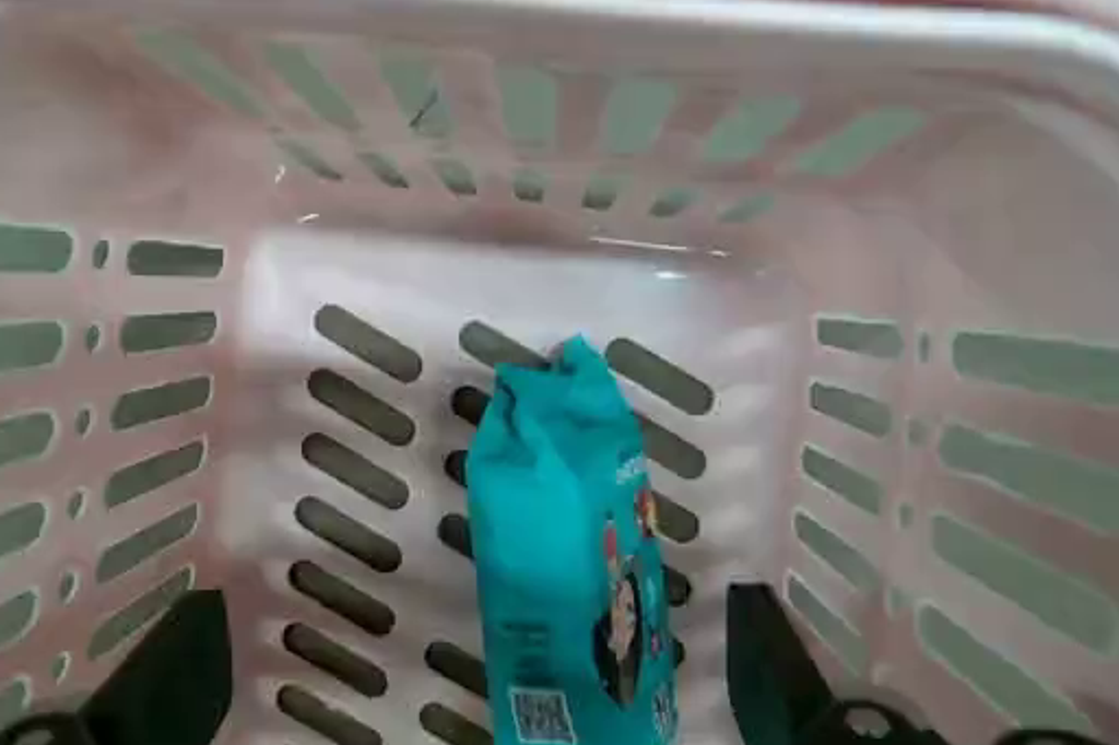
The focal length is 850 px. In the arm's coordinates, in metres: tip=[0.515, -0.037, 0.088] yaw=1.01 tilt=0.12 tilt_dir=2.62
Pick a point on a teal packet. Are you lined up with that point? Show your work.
Teal packet: pixel (569, 571)
Spot straight below the gripper: (496, 536)
Error right in the picture ≈ 0.017 m
Error up in the picture ≈ -0.008 m
Picture right, in the arm's axes = (cos(yaw), sin(yaw)) = (cos(1.01), sin(1.01)) = (0.532, 0.847)
Picture up, in the arm's axes = (-sin(yaw), cos(yaw)) = (-0.847, 0.532)
Move = error right * picture right + error up * picture up = 0.017 * (0.532, 0.847) + (-0.008) * (-0.847, 0.532) = (0.016, 0.010) m
Goal = tip + move = (0.515, -0.037) + (0.016, 0.010) = (0.531, -0.027) m
Distance to move = sqrt(0.016^2 + 0.010^2) = 0.019 m
Lined up (within 0.02 m)? 0.019 < 0.02, so yes
